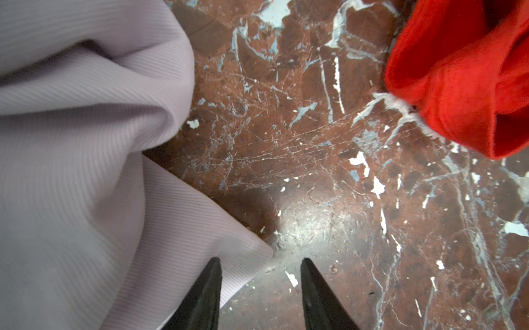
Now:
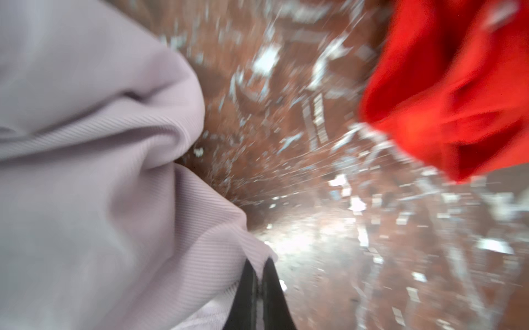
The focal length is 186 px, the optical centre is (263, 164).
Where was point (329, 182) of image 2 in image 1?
[349, 161]
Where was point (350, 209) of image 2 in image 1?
[372, 191]
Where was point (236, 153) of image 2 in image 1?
[240, 126]
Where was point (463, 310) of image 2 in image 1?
[482, 298]
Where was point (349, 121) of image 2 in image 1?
[372, 88]
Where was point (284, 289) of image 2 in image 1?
[296, 284]
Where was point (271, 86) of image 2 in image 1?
[281, 43]
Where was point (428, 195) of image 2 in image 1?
[453, 174]
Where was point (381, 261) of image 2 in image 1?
[400, 248]
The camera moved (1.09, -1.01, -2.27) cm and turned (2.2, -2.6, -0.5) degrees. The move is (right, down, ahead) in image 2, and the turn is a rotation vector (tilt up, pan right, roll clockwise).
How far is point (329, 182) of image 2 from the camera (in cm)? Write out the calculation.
Same point in image 1: (349, 161)
Lens distortion: small
With the camera's turn undone = (349, 161) rotated by (-2.2, 2.6, 0.5) degrees = (359, 169)
Disparity in x = 359 - 329 = 30 px
Pixels from centre = 359 - 263 = 96 px
Depth = (focal length · move right - pixels from centre · move ahead) / disparity = (186 · 1.09 - 96 · (-2.27)) / 30 = (202.74 - (-217.92)) / 30 = 420.66 / 30 = 14.0 cm
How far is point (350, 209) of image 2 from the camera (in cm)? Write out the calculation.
Same point in image 1: (372, 191)
Lens distortion: small
With the camera's turn undone = (372, 191) rotated by (-2.2, 2.6, 0.5) degrees = (384, 200)
Disparity in x = 384 - 350 = 34 px
Pixels from centre = 384 - 263 = 121 px
Depth = (focal length · move right - pixels from centre · move ahead) / disparity = (186 · 1.09 - 121 · (-2.27)) / 34 = (202.74 - (-274.67)) / 34 = 477.41 / 34 = 14.0 cm
